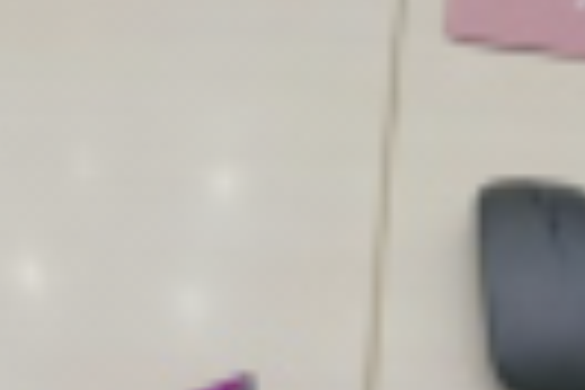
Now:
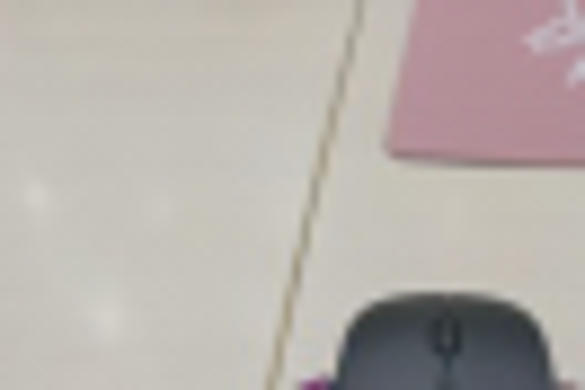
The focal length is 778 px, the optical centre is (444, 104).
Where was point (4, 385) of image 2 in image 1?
[155, 179]
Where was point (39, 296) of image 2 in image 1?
[177, 118]
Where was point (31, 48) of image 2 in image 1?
out of view
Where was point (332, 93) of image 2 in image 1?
out of view
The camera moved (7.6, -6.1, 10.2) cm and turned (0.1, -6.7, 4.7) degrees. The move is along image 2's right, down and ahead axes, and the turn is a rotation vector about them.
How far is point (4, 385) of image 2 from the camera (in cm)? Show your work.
Match in image 1: (155, 179)
Lens distortion: too large to triangulate
Depth by eye ≈ 23.9 cm
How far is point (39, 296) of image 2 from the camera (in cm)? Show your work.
Match in image 1: (177, 118)
Lens distortion: too large to triangulate
Depth by eye ≈ 27.5 cm
